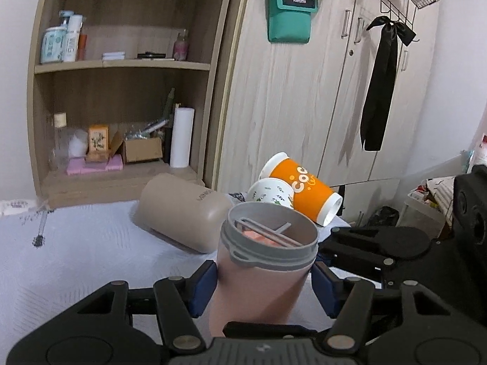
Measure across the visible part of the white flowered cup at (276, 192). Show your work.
Physical size ≈ 6.8 cm
Edge pixels: (249, 188), (293, 195)
Size in the image = √((293 - 249)² + (195 - 188)²) = 45 px
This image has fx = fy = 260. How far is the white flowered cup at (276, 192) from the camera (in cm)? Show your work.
Distance from the camera = focal length · physical size / size in the image = 260 · 6.8 / 45 = 39.3 cm
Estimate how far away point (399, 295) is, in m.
0.084
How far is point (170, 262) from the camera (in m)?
0.293
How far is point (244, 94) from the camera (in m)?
0.639
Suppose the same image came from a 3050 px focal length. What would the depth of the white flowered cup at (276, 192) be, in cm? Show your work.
Distance from the camera = focal length · physical size / size in the image = 3050 · 6.8 / 45 = 460.9 cm
